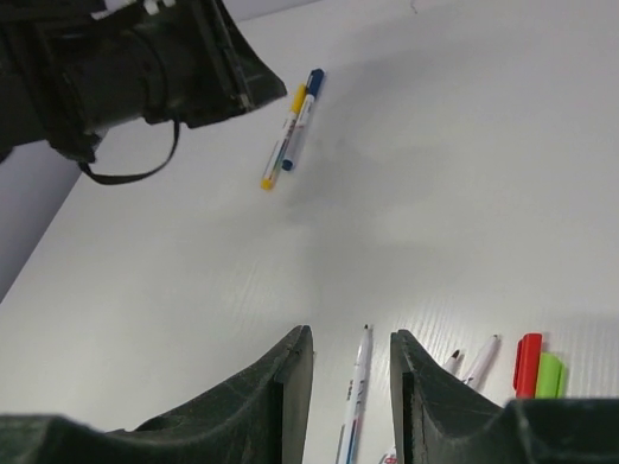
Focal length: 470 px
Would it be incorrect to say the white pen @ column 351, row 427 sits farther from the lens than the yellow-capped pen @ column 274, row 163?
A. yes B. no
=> A
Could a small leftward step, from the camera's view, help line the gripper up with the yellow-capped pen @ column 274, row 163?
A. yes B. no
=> A
